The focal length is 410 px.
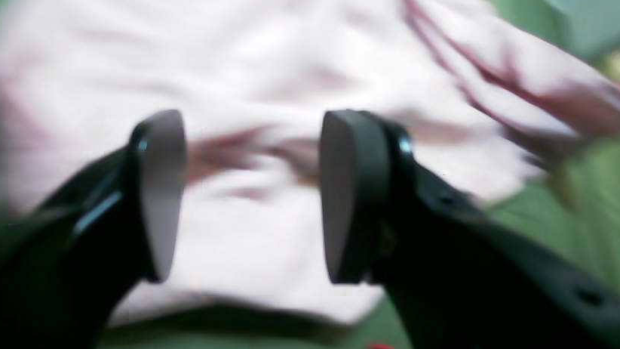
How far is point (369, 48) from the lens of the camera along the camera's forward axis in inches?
13.66

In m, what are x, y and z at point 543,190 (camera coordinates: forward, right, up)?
(0.460, 0.239, -0.016)

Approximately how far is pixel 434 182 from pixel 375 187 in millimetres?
12

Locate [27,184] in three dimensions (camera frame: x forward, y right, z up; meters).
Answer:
(0.162, -0.121, -0.005)

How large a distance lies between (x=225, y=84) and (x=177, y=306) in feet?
0.415

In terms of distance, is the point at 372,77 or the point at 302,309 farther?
the point at 372,77

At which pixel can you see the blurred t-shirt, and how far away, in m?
[234, 51], 0.250 m

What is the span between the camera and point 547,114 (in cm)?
48.1

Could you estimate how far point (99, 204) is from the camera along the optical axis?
75mm

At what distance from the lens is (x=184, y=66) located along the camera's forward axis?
225mm

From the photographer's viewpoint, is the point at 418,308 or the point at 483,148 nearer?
the point at 418,308

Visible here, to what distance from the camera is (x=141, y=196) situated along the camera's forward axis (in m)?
0.084

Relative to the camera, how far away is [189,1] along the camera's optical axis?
0.789 ft

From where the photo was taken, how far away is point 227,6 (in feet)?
0.847

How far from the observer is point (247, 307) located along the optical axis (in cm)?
21.9

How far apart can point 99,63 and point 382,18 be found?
26.0 cm

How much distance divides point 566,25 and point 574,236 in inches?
14.95
